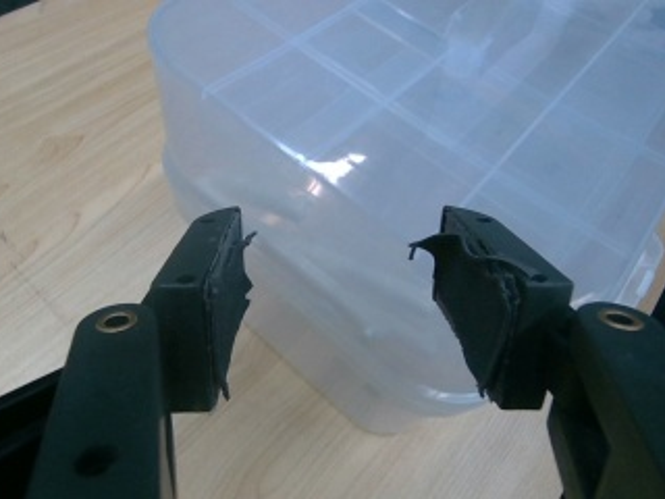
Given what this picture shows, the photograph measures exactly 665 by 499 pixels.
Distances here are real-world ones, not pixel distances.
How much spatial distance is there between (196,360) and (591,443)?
0.215 ft

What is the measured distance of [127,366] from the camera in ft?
0.20

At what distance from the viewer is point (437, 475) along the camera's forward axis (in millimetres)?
262

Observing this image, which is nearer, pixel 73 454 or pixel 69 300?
pixel 73 454

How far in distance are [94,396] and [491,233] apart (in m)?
0.08

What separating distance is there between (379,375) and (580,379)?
0.378ft

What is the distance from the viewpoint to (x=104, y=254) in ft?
1.00

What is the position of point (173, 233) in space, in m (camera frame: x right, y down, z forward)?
(-0.115, -0.011, 0.319)

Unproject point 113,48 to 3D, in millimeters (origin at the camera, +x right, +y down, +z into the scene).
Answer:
(-205, -188, 410)

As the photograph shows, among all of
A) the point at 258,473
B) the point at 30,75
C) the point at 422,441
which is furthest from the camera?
the point at 30,75

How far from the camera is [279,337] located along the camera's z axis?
284mm

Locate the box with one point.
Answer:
(451, 136)

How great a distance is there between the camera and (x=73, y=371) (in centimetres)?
6.1

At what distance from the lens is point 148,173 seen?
0.34 metres

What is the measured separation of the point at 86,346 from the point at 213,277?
2.4cm

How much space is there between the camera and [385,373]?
0.18m

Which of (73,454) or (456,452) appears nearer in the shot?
(73,454)

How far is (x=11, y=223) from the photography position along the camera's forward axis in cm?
30.7
